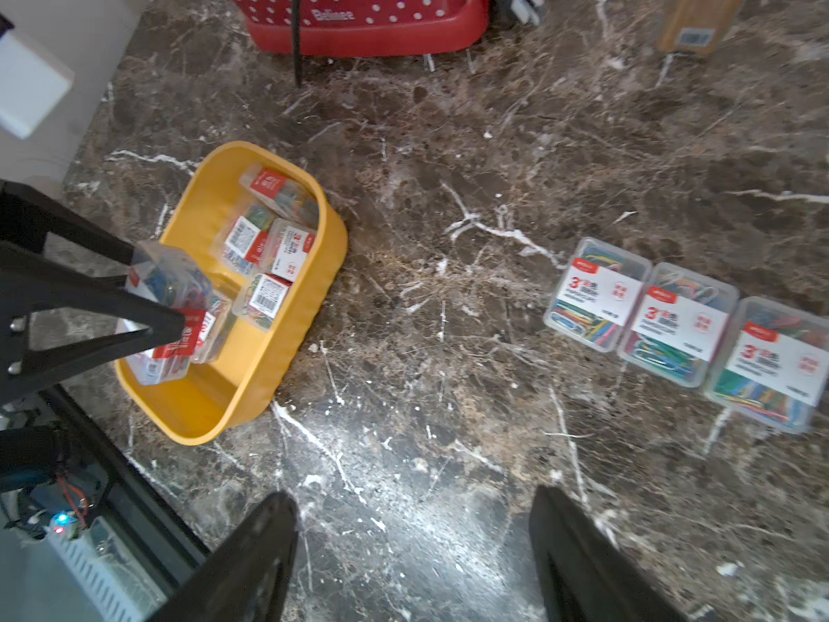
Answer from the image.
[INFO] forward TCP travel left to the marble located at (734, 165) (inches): 8.6
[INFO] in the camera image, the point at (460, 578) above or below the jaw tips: below
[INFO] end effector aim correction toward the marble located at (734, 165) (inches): right by 9.4, up by 2.4
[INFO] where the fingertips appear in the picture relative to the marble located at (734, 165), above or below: below
